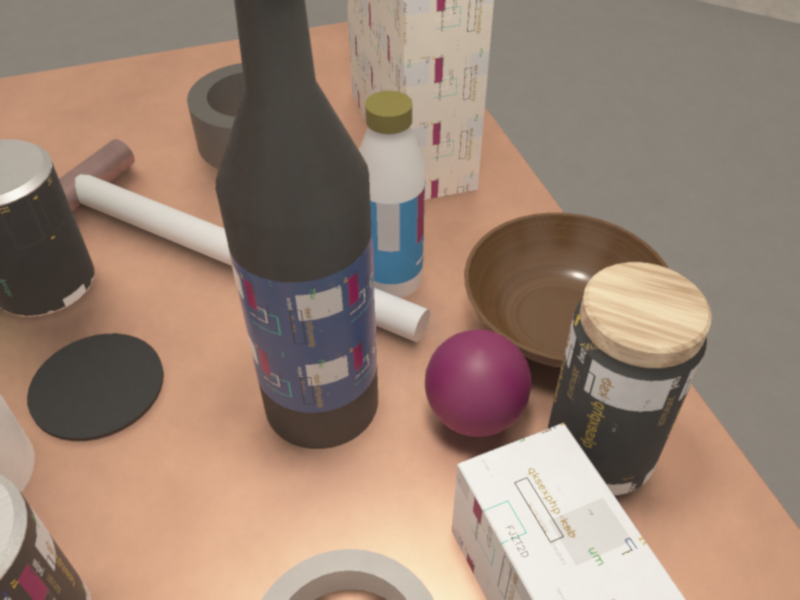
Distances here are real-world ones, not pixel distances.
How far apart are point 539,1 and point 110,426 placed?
7.658 feet

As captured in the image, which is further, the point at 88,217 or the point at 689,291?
the point at 88,217

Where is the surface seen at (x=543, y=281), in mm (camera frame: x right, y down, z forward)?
(109, -14, 590)

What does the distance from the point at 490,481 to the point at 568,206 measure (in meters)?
1.47

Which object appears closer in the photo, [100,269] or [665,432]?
[665,432]

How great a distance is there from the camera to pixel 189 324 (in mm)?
568

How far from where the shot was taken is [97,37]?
2345 mm

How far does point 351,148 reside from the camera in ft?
1.22

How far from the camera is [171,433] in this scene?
503 mm

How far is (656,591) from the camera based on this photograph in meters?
0.35

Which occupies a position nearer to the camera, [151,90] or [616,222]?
[151,90]

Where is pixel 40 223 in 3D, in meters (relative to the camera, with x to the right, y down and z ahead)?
(-0.242, -0.051, 0.523)

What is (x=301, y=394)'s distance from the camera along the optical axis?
452 millimetres

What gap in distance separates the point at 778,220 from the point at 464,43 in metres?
1.43

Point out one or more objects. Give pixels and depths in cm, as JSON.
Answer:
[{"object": "bowl", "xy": [544, 276], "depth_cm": 59.1}, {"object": "ball", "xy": [477, 383], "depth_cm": 45.5}]

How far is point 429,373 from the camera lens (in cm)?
47.7

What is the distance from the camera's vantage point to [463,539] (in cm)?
43.4

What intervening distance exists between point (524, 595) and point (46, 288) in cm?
39.3
